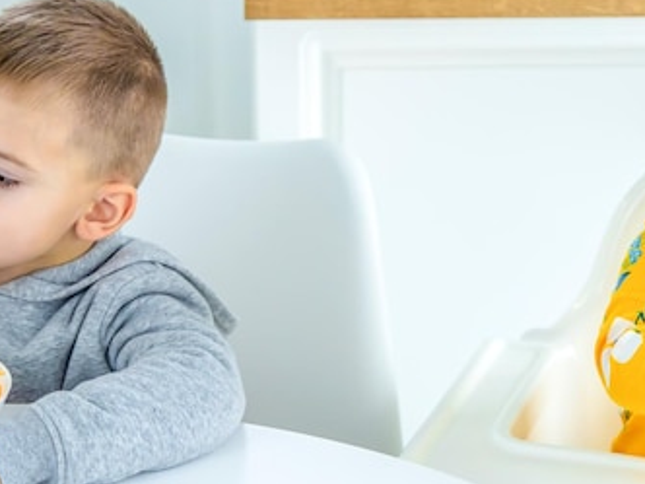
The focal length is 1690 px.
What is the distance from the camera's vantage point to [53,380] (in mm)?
1399

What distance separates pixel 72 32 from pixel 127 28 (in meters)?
0.06

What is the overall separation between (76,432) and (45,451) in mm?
25

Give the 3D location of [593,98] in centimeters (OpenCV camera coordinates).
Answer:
(36, -19, 224)

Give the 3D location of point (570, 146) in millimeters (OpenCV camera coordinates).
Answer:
(336, -129, 2279)

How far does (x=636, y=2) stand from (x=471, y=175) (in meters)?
0.33

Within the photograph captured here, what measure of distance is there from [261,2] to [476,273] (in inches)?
20.6

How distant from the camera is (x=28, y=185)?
1369 millimetres

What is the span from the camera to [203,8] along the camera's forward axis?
2.63 m

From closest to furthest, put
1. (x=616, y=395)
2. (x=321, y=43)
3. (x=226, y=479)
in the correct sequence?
(x=226, y=479) < (x=616, y=395) < (x=321, y=43)

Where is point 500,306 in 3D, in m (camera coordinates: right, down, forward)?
(0.25, 0.09, 2.39)

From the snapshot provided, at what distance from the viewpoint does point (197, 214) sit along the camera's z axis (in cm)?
165

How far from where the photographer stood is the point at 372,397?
1.64 m

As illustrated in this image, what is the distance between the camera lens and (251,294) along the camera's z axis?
1.64m

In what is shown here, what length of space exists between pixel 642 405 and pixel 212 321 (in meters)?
0.37

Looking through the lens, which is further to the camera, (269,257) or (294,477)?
(269,257)

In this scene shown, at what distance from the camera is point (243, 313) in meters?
1.64

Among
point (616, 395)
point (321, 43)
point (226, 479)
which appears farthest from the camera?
point (321, 43)

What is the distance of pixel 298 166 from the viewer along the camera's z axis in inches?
64.5

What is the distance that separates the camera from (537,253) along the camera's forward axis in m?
2.36

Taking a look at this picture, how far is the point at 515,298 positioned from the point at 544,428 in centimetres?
77

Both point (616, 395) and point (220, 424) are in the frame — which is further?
point (616, 395)

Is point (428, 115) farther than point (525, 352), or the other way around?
point (428, 115)
